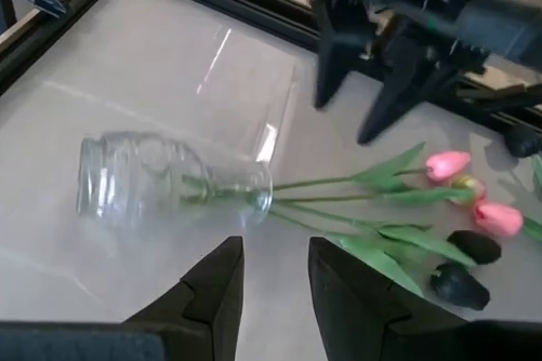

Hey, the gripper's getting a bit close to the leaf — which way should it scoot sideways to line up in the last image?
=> right
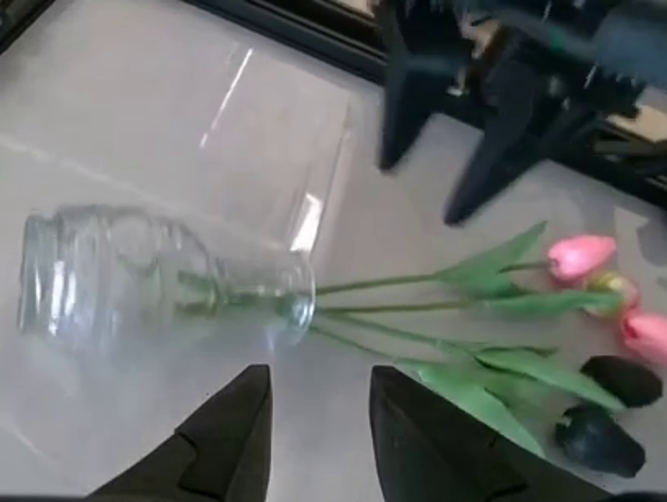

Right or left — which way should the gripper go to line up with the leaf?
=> right
